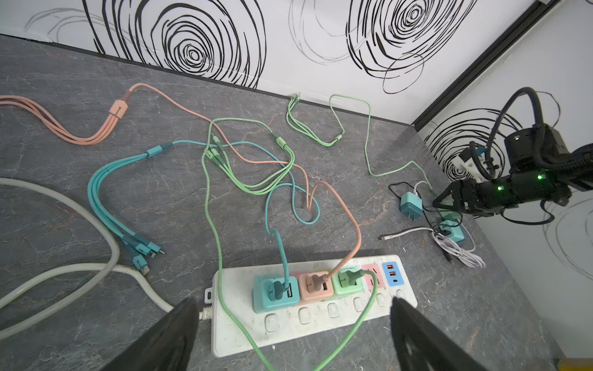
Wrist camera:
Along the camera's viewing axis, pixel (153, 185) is eleven inches out.
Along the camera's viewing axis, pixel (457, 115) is twenty-seven inches out.
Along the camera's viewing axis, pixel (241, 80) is twenty inches out.
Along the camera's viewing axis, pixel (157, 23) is fifteen inches out.
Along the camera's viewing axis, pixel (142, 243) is ten inches out.
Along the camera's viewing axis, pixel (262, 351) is ten inches out.
